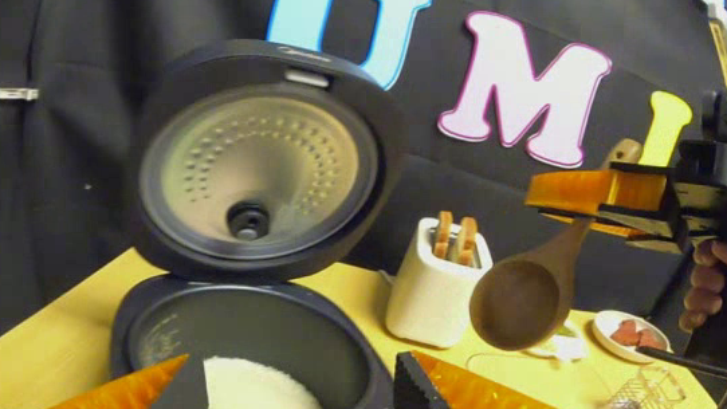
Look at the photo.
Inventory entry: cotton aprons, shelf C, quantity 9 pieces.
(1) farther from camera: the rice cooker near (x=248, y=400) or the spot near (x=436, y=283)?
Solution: spot near (x=436, y=283)
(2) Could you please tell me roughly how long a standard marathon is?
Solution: About 42.2 kilometres
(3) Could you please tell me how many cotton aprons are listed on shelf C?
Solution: 9 pieces
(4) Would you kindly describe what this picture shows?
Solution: An open rice cooker sits on a light wooden table near a white toaster holding bread, while a gripper with orange fingers holds a wooden spoon in front of a black backdrop with colourful letters.
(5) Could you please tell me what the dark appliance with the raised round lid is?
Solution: It is a rice cooker with its lid open.
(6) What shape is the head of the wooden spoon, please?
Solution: A rounded oval
